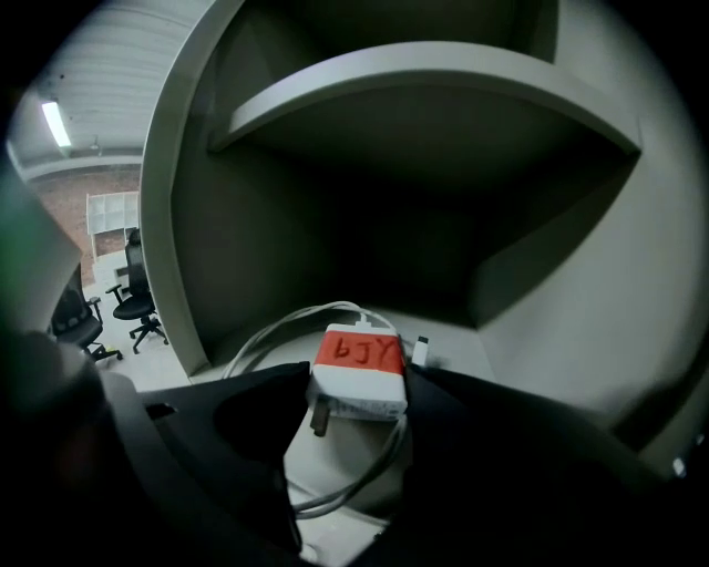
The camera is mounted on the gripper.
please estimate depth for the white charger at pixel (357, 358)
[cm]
9.6 cm
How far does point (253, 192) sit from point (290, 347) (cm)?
16.3 cm
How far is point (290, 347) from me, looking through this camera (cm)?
16.6 cm
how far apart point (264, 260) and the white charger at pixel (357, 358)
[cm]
14.7 cm
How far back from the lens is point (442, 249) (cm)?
36.5 cm
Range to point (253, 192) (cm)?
13.6 cm
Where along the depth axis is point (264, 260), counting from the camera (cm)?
17.2 cm
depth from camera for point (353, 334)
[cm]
10.9 cm
